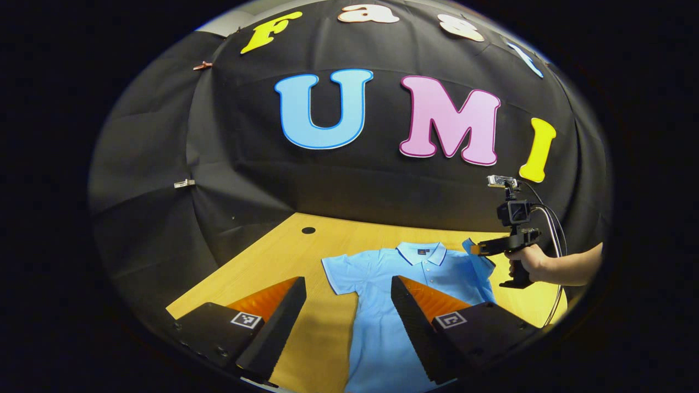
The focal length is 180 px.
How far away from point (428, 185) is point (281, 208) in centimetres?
59.8

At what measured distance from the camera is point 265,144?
581 millimetres

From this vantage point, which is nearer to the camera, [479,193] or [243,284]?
[243,284]

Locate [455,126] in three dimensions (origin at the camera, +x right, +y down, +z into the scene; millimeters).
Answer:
(322, -243, 425)

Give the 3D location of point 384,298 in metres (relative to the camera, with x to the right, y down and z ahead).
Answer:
(0.077, 0.254, 0.321)

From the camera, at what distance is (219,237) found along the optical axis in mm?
610

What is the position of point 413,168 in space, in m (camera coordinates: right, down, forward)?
(0.206, -0.103, 0.532)

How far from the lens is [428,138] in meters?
0.47

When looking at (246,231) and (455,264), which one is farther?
(246,231)

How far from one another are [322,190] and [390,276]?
41.5 centimetres

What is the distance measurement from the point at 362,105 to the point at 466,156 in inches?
14.67

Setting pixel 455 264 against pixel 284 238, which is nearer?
pixel 455 264

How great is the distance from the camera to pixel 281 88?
0.47 metres

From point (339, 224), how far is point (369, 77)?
1.971 ft

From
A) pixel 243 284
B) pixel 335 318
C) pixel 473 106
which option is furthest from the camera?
pixel 473 106

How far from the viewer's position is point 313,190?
2.147ft

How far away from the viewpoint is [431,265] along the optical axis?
0.42 metres

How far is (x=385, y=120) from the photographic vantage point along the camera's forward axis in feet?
1.56

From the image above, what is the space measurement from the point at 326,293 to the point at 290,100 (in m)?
0.65

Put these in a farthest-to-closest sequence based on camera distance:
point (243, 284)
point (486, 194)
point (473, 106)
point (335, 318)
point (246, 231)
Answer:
point (246, 231), point (486, 194), point (473, 106), point (243, 284), point (335, 318)

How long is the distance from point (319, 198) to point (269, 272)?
368 millimetres

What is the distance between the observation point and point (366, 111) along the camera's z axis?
1.556ft

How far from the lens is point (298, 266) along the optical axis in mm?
426
